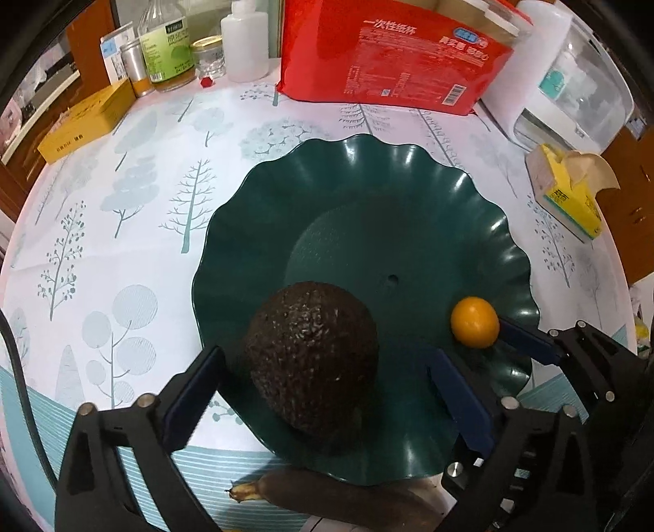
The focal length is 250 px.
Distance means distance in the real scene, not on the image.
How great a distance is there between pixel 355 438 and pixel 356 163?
0.190 m

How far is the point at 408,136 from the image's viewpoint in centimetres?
23.4

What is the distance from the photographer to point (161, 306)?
14.5 cm

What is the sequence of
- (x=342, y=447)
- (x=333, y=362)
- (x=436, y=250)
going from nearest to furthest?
(x=333, y=362) → (x=342, y=447) → (x=436, y=250)

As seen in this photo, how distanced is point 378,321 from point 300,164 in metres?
0.122

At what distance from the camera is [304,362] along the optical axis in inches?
3.50

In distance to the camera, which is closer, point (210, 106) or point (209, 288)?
point (209, 288)

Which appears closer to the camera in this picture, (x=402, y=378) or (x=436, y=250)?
(x=402, y=378)

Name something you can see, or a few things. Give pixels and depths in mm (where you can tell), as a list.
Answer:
- yellow tissue pack [568,196]
- red cup package [388,61]
- white appliance [563,82]
- dark green scalloped plate [368,196]: 185 mm
- dark bumpy avocado [312,360]: 89 mm
- yellow box [85,119]

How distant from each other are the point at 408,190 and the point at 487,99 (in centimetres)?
33.4

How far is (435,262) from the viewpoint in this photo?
0.171 metres

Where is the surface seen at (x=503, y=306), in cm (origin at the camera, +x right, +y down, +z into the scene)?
(13.7, 2.2, 15.7)

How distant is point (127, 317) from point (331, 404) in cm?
15.4

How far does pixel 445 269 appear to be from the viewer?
6.69 inches

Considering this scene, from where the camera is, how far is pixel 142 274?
15.1 centimetres

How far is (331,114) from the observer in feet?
0.767

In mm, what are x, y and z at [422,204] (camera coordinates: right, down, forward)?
(78, -58, 187)

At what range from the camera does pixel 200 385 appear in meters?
0.084
